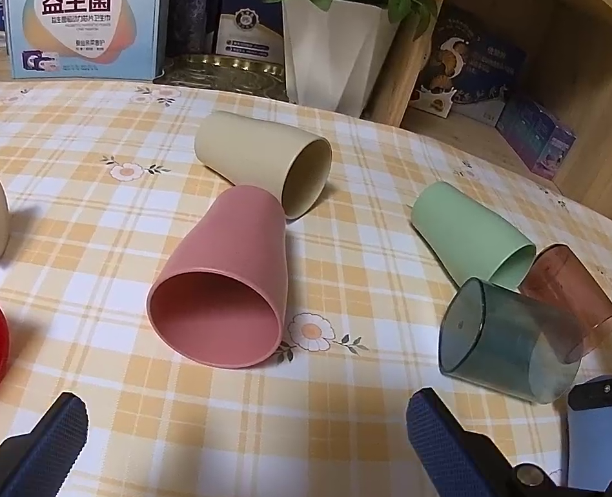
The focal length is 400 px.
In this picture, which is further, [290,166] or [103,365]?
[290,166]

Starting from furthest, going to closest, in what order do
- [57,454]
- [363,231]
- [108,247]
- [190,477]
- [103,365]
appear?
[363,231] > [108,247] > [103,365] > [190,477] > [57,454]

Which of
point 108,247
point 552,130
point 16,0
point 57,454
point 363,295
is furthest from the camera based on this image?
point 552,130

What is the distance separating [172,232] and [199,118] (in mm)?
202

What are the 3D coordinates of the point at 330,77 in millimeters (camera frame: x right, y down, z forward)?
(40, -234, 510)

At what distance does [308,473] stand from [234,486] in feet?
0.131

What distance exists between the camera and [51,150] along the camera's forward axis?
0.327 m

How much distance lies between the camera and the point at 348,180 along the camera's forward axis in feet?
1.327

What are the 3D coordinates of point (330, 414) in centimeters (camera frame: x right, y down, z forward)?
(1.6, 9.4, 21.3)

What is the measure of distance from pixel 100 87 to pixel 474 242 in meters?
0.480

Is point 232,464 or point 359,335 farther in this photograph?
point 359,335

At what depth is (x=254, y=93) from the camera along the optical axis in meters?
0.585

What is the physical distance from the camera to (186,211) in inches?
12.04

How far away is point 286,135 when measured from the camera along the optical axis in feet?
0.969

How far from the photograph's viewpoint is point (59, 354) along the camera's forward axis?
19.0 centimetres

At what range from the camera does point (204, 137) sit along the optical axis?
1.071 feet

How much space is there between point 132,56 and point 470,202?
0.521 m

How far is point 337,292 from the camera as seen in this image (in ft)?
0.931

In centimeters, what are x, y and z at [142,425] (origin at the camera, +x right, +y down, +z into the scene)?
(-8.3, 9.1, 17.8)

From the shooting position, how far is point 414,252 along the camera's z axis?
0.345 metres

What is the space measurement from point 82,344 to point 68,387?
29 mm

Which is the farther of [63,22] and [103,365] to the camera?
[63,22]

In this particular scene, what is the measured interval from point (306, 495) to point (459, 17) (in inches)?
29.57
